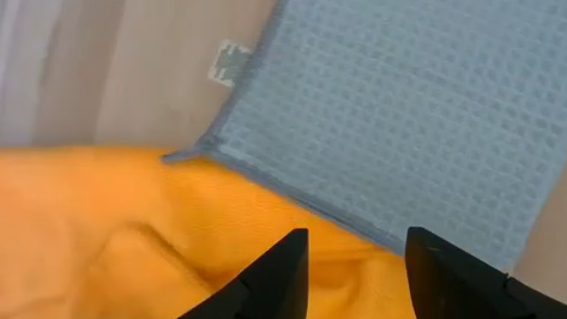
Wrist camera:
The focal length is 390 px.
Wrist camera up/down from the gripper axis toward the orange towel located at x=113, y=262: down
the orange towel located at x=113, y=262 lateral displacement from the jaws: left by 13.2 centimeters
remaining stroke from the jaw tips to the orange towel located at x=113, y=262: 9.9 centimeters
